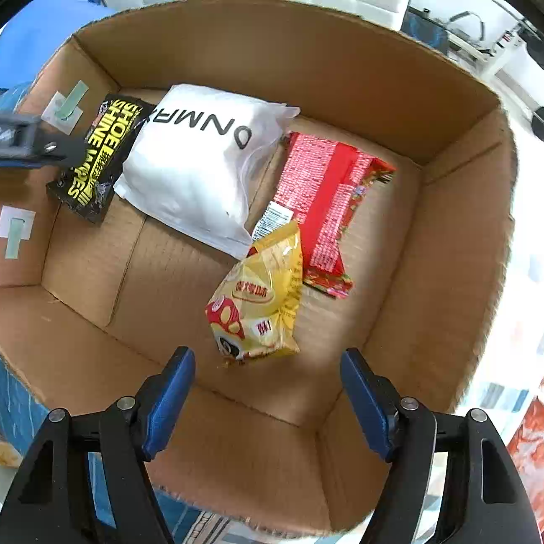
**Question:** How far into the scene is the yellow foil snack packet, counting from the camera? Tell me briefly.
**Answer:** That's 14.4 centimetres.

**Question:** open gripper how much for the yellow foil snack packet? Tell me briefly.
**Answer:** I'd say 5.3 centimetres.

**Question:** How far is the yellow foil snack packet @ (251,312) located from the cardboard box @ (91,309)? Tell me briefly.
**Answer:** Best guess: 18.3 centimetres.

